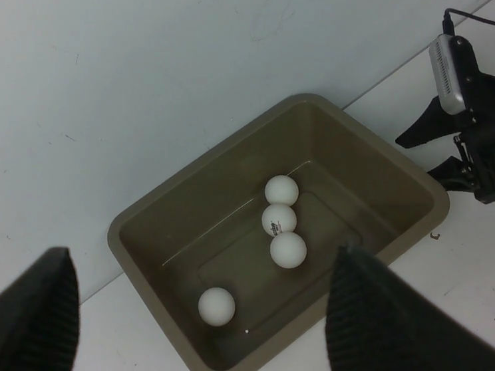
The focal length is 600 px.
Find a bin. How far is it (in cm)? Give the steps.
Location: (134, 225)
Edge pixels: (154, 316), (391, 145)
Span in pixels = sqrt((391 - 154)**2 + (316 - 145)**2) = 292 px
True span ~ 30.5 cm
Depth = focal length * true span / span in pixels = 600 * 30.5 / 292 = 62.7 cm
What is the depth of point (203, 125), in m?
0.66
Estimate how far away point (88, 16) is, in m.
0.49
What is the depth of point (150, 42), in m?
0.55
